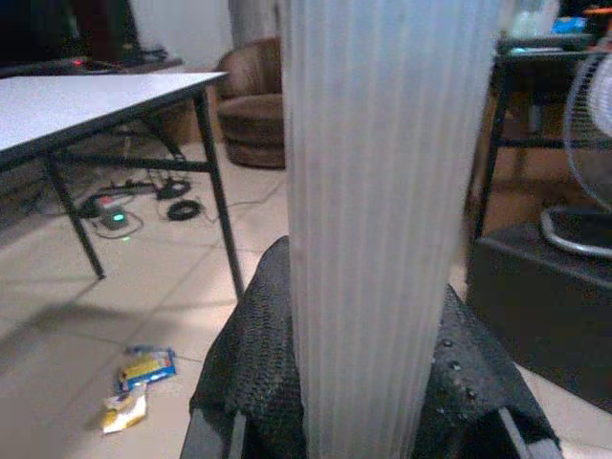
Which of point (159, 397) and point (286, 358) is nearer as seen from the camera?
point (286, 358)

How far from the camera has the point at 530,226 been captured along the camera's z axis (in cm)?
93.7

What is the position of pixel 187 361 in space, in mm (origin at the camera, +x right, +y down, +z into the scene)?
(-319, 355, 1012)

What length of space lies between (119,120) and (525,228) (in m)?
0.92

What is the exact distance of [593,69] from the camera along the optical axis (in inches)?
28.93

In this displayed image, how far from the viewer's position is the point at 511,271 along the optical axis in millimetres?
882

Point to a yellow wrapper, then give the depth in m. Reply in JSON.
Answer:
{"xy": [144, 367], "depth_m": 0.979}

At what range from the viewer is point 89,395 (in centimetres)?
94.0

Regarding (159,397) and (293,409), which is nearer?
(293,409)

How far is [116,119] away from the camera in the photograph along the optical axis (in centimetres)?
68.7

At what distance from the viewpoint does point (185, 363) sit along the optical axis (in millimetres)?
1006

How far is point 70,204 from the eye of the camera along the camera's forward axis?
1.21m

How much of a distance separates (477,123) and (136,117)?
799mm

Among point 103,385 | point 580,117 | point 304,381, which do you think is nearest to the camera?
point 304,381

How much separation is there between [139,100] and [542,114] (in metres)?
0.99

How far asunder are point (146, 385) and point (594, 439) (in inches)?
39.34

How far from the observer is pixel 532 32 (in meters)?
0.94

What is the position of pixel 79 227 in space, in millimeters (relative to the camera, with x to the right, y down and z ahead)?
(-754, 0, 1263)
